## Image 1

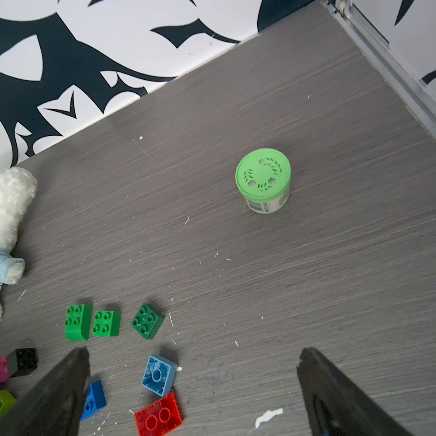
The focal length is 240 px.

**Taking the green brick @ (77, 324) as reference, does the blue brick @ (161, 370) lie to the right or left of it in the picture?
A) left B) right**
B

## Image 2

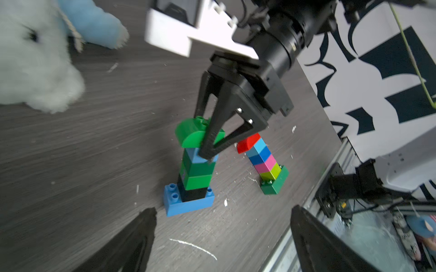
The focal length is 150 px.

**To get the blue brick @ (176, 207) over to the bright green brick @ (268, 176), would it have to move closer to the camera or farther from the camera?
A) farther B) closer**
A

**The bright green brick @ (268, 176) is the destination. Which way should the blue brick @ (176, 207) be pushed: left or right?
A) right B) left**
A

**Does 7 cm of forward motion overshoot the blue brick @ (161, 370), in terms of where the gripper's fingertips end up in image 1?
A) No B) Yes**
A

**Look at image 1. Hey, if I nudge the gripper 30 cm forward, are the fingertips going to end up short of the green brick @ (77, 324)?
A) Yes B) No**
B

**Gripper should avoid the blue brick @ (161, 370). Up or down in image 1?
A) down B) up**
B

